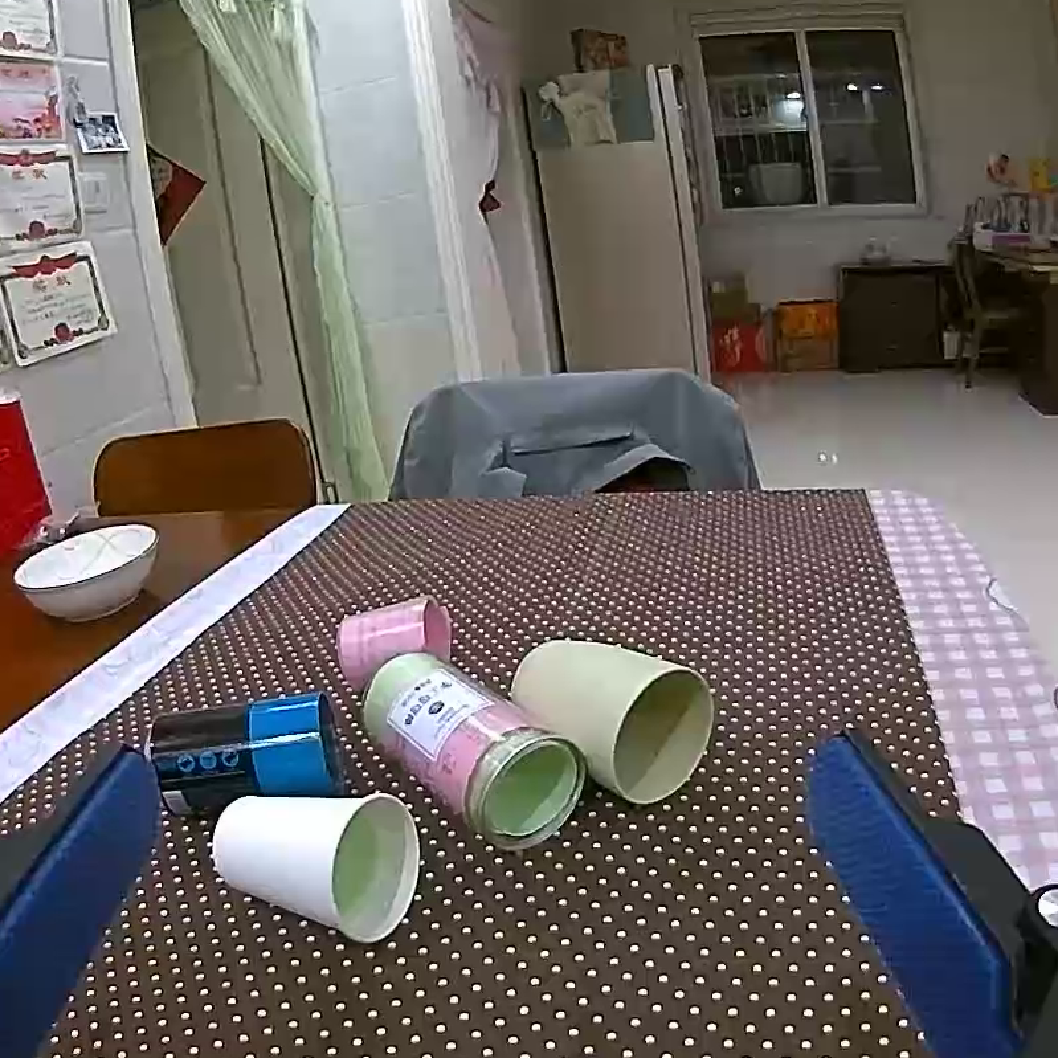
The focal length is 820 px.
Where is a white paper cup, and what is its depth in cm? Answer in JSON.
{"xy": [321, 864], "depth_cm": 33.3}
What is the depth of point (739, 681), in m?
0.52
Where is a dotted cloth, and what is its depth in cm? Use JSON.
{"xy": [481, 1020], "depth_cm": 30.0}
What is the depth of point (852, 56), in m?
3.98
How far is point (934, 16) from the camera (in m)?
3.65
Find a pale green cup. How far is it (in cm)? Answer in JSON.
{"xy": [615, 719], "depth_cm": 39.8}
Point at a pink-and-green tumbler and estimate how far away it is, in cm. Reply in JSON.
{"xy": [473, 748], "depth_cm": 39.7}
